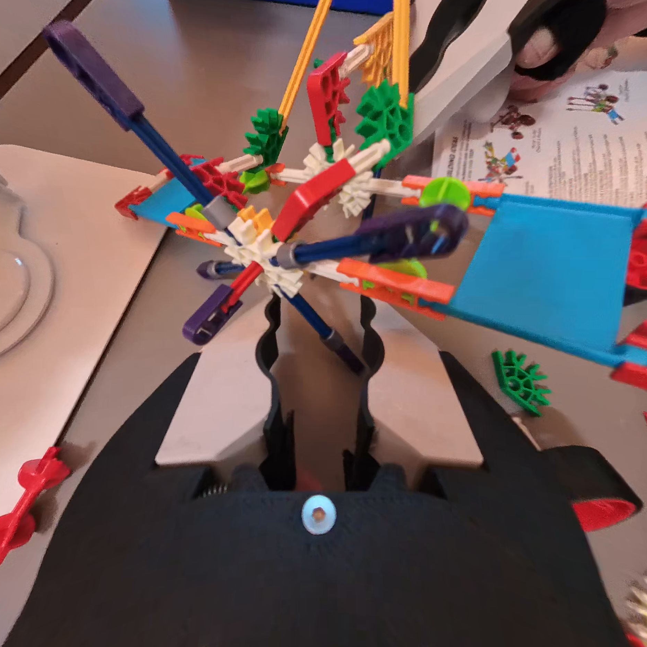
> Estimate depth: the blue rod seen at (313, 324).
12.5 centimeters.
> Depth estimate for the spot at pixel (429, 422), please.
7.0 centimeters.
> I need the actual distance from the spot at pixel (429, 422) to the blue rod seen at (313, 324), not the on-screen one.
6.8 centimeters.
> i need the depth for the spot at pixel (543, 337)
7.1 centimeters.
> Between the spot at pixel (262, 69) and the spot at pixel (434, 286), how far is it?
27.3 centimeters.
